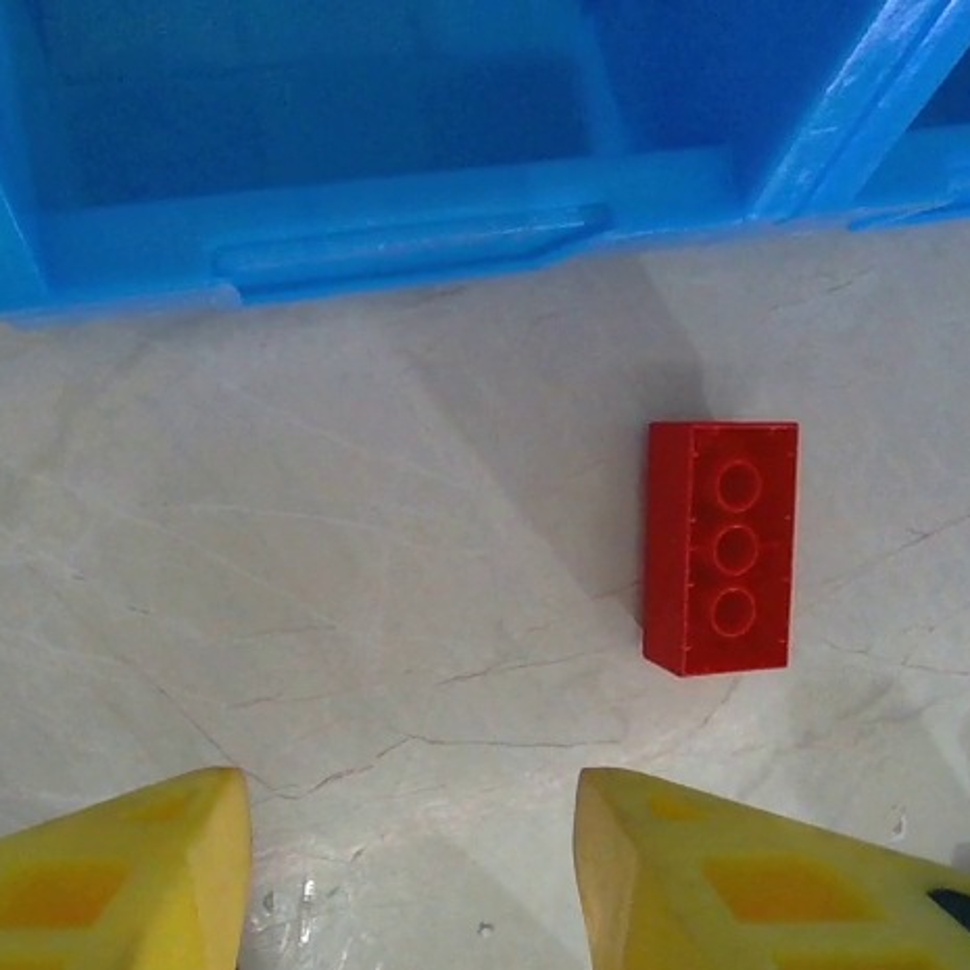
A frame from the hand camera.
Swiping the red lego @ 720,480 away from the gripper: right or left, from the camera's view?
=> right
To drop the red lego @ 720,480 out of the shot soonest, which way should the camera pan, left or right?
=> left
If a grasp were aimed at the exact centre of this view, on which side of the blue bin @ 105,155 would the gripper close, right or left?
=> right
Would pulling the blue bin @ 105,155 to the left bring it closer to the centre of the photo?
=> no
